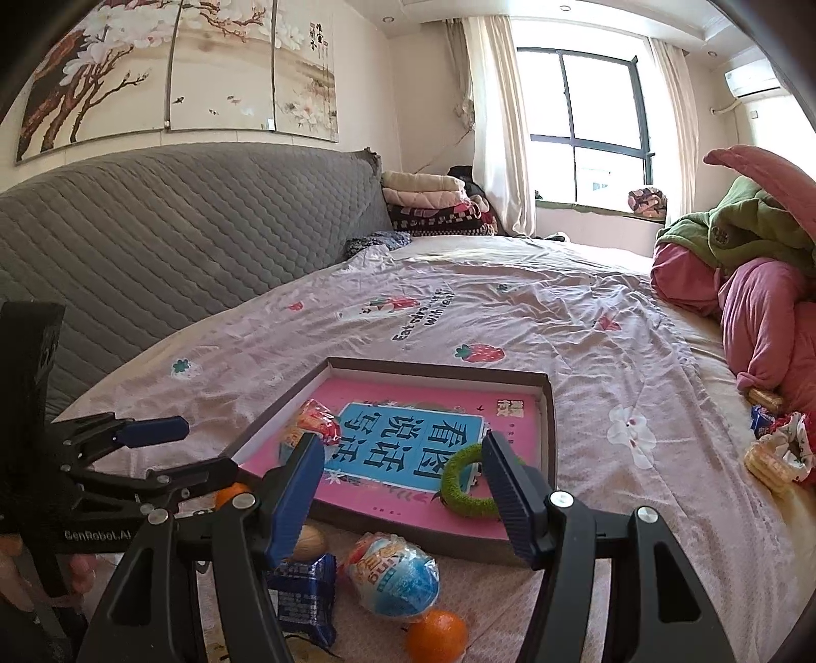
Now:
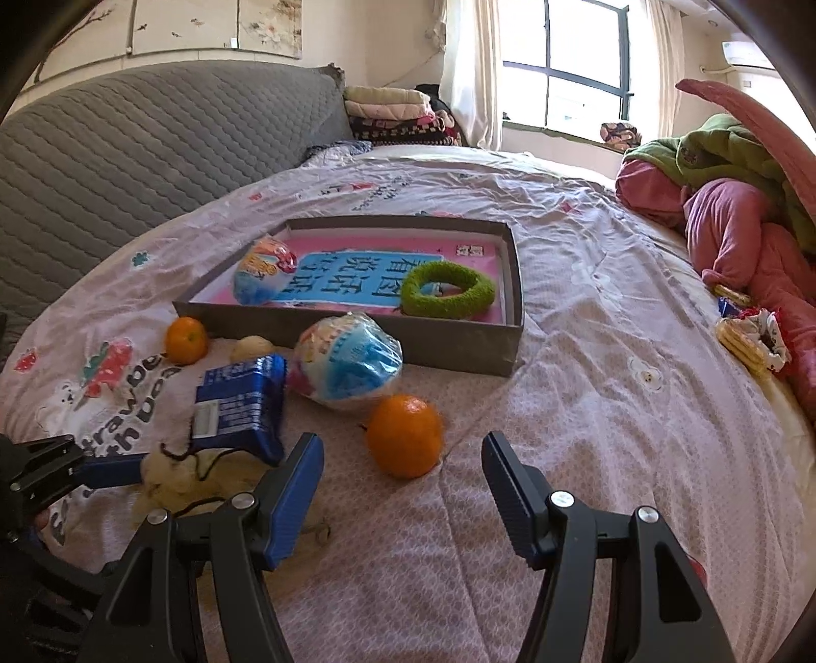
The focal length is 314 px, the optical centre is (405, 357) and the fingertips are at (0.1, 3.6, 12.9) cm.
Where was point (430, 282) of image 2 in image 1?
[469, 464]
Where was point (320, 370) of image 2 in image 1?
[369, 595]
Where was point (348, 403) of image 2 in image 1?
[392, 618]
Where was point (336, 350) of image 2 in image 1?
[383, 583]
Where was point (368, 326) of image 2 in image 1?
[411, 559]
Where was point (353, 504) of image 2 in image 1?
out of view
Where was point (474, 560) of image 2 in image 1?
out of view
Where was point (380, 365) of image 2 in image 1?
[419, 598]
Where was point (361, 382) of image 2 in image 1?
[403, 612]
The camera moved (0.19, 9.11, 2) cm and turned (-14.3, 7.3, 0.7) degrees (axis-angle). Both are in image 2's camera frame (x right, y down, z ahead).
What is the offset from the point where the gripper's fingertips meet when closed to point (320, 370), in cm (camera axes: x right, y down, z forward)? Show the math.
Same point in image 1: (369, 595)
Lens distortion: too large to triangulate
Depth by eye ≈ 14.6 cm
Right of the camera = (x - centre x) · depth / focal length = (320 - 405) · 14.6 / 314 = -4.0 cm
Down from the camera = (y - centre y) · depth / focal length = (370 - 357) · 14.6 / 314 = 0.6 cm
From the fingertips = (right, down, depth) - fingertips = (-4.0, 0.6, 14.6) - (0.1, 3.6, 12.9) = (-4.1, -3.0, 1.7) cm
Between the fingers? no
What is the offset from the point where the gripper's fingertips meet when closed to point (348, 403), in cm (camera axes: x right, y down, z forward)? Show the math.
Same point in image 1: (392, 618)
Lens distortion: too large to triangulate
Depth by eye ≈ 14.5 cm
Right of the camera = (x - centre x) · depth / focal length = (348 - 405) · 14.5 / 314 = -2.6 cm
Down from the camera = (y - centre y) · depth / focal length = (403 - 357) · 14.5 / 314 = 2.1 cm
From the fingertips = (right, down, depth) - fingertips = (-2.6, 2.1, 14.5) - (0.1, 3.6, 12.9) = (-2.7, -1.5, 1.6) cm
Between the fingers? no
